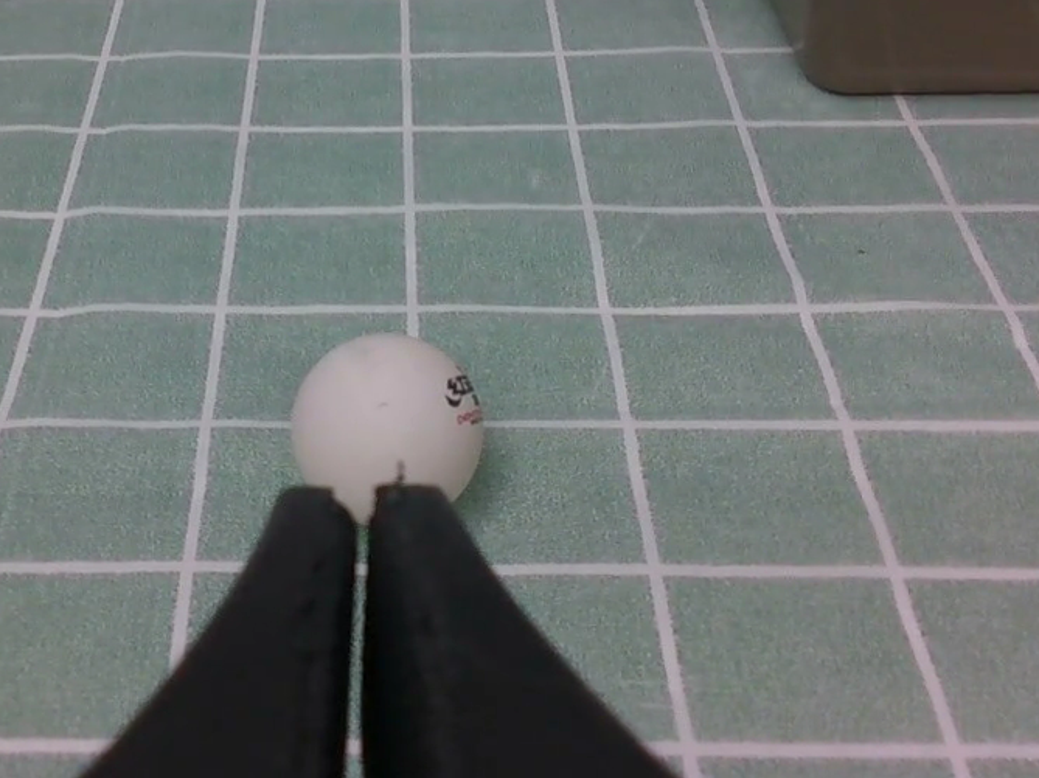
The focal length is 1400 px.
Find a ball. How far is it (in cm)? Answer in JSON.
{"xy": [389, 406], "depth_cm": 26.9}
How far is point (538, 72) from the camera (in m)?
0.410
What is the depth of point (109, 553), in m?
0.280
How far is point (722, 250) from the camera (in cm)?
34.5
